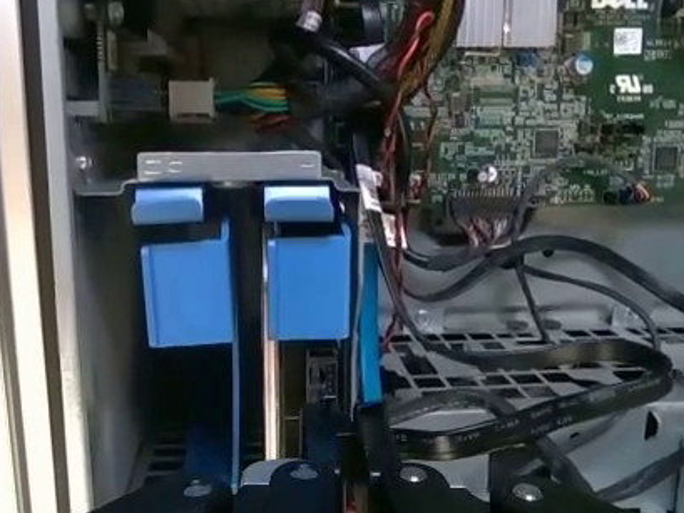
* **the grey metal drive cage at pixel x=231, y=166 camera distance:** 6.2 inches.
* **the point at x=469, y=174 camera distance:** 12.0 inches.
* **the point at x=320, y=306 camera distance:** 6.6 inches.
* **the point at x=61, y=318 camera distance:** 5.8 inches.
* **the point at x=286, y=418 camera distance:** 7.0 inches.
